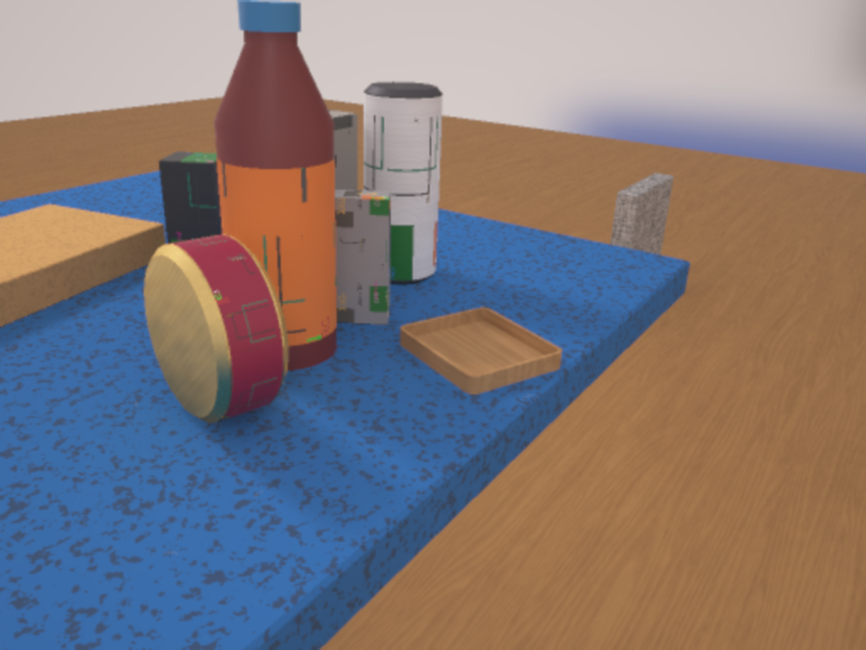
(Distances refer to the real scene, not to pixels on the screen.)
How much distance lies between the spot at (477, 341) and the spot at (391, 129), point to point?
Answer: 6.0 inches.
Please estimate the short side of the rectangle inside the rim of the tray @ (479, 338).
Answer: 2.4 inches.
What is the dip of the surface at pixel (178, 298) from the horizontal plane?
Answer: 90 deg.
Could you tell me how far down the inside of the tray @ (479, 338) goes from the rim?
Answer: 0.3 inches.
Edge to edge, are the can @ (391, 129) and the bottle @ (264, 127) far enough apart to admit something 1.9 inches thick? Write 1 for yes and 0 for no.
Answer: 1
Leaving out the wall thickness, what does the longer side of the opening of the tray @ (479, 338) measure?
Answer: 2.8 inches.
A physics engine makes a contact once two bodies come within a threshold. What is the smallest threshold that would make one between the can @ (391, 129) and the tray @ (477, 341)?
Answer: 2.9 inches.
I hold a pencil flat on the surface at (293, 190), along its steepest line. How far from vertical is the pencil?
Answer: 0 deg.
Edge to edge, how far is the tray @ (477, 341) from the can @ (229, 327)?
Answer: 3.7 inches.
